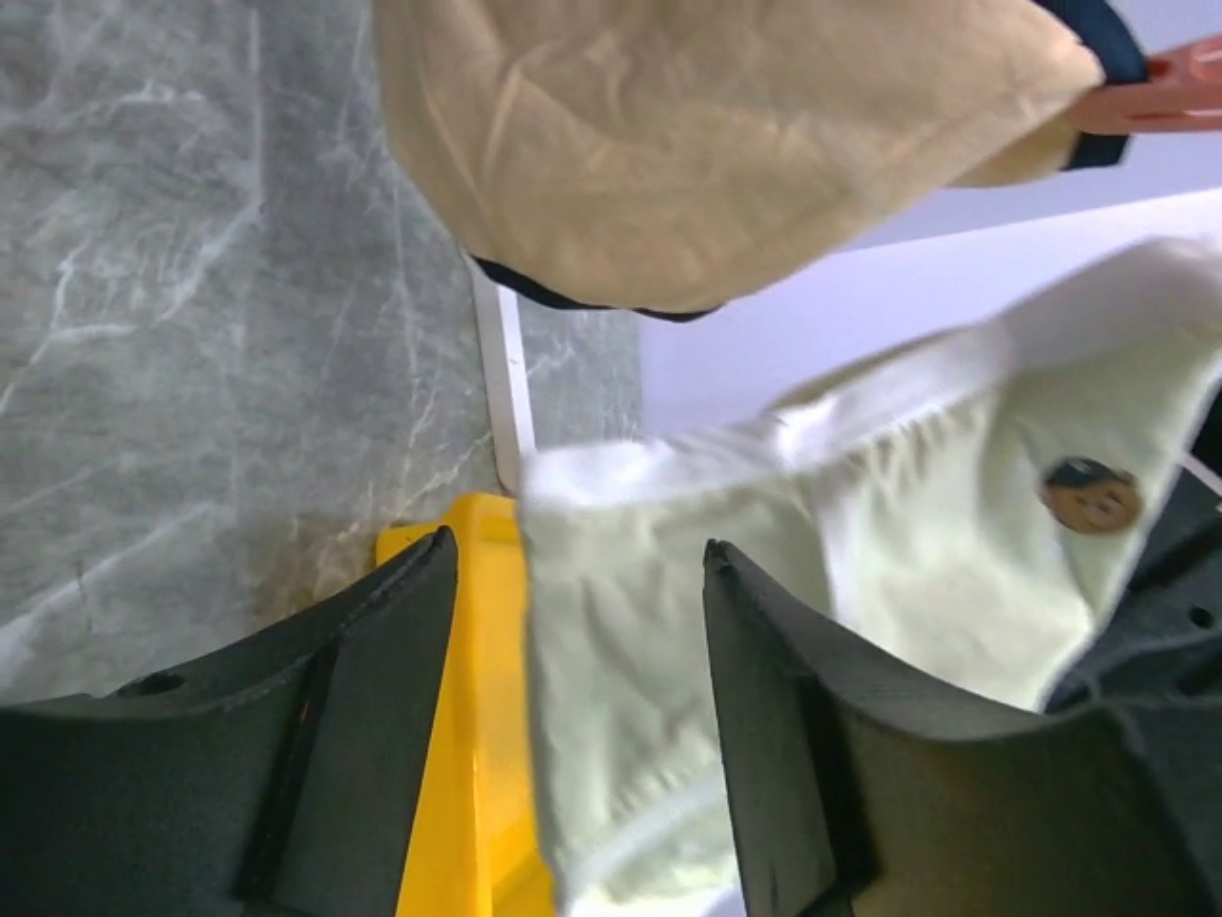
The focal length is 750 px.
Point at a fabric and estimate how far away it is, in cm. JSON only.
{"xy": [642, 153], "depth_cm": 22.4}
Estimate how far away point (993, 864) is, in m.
0.04
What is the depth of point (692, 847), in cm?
17.5
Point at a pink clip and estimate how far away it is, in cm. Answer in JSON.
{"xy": [1180, 96], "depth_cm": 18.8}
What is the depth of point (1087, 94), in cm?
19.7
